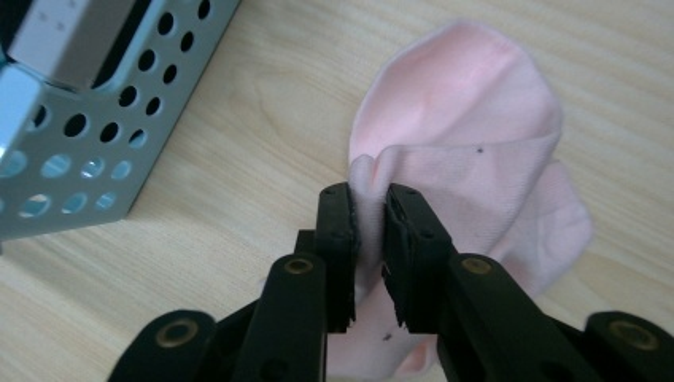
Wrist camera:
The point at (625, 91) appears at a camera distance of 144 millimeters.
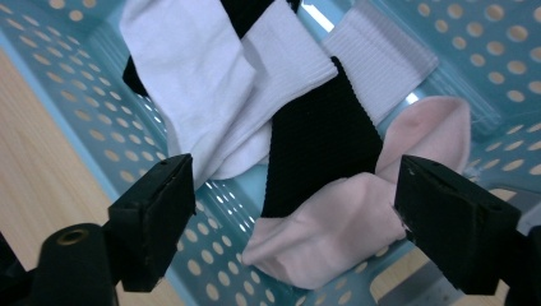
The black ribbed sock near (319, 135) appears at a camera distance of 176 millimeters.
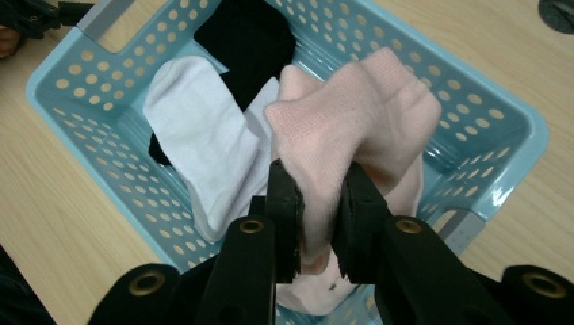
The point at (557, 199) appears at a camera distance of 224 millimeters.
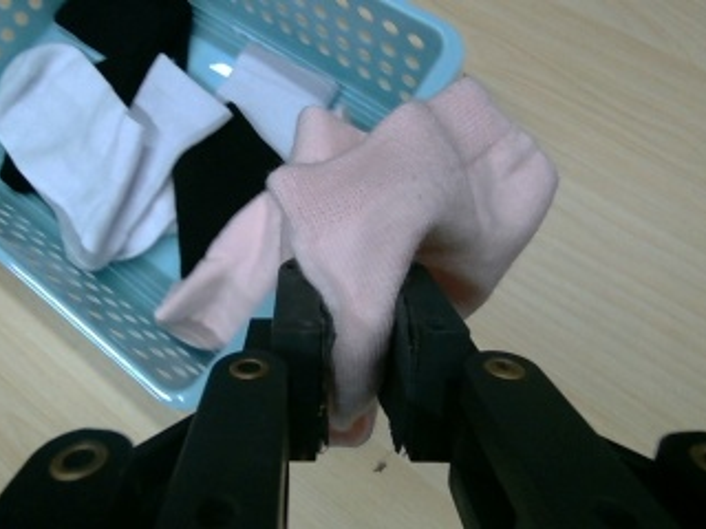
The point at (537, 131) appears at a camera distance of 299 millimeters.
